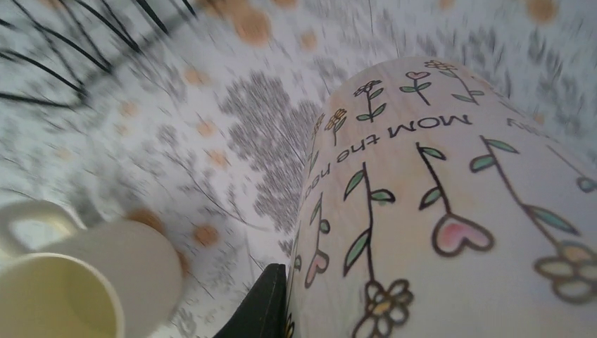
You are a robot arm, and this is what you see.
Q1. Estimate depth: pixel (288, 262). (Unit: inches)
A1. 10.5 in

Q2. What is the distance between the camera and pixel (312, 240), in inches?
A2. 3.4 in

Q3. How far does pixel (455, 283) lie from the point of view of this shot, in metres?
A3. 0.058 m

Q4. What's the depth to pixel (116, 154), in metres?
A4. 0.260 m

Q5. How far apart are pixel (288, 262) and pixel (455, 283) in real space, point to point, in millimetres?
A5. 220 mm

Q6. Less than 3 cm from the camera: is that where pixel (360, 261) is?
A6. nope

